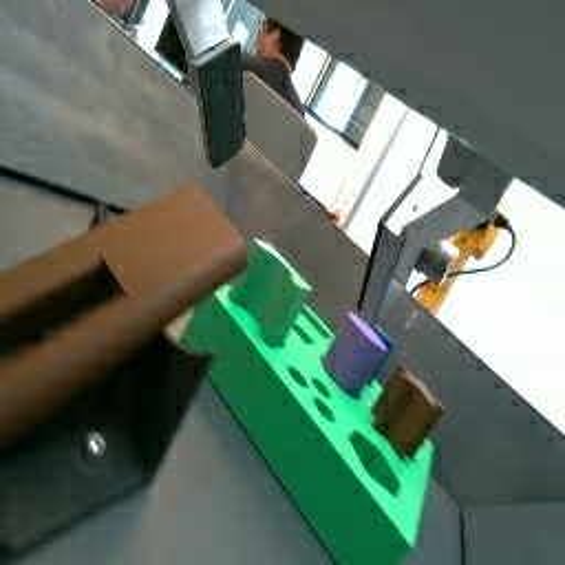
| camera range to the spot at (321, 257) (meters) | 0.617 |
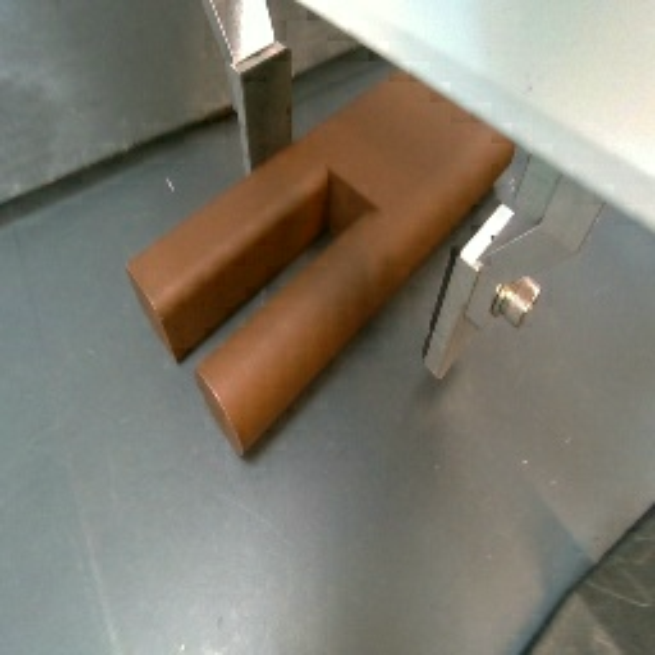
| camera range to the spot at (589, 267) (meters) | 0.161 |
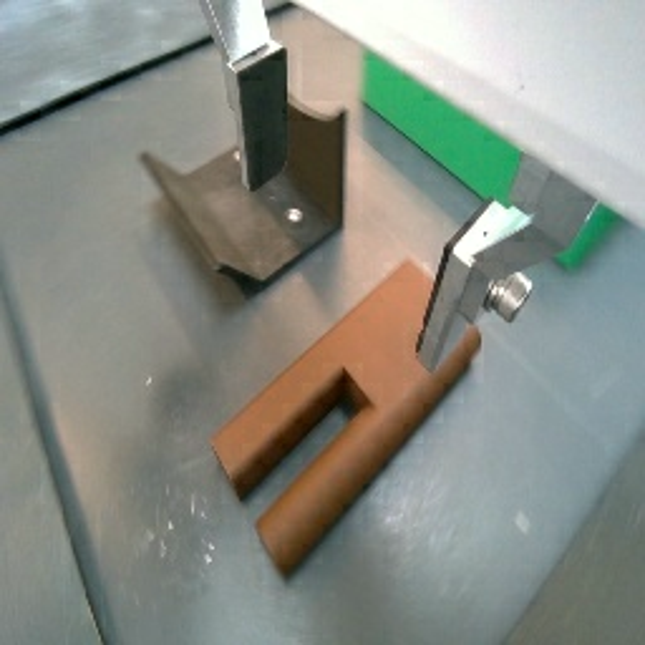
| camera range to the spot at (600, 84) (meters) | 0.054 |
